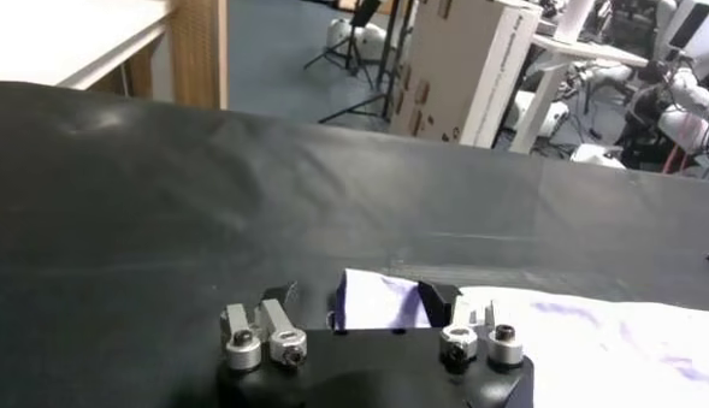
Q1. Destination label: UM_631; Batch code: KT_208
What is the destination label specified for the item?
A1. The destination label is UM_631.

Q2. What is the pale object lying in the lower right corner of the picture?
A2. A white and purple cloth

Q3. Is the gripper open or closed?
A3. It is open

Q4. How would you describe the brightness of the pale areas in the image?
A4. Some of the pale areas are very bright and appear overexposed.

Q5. camera distance: the spot at pixel column 701, row 78 less than the cloth near column 376, row 302? (Y/N)
A5. N

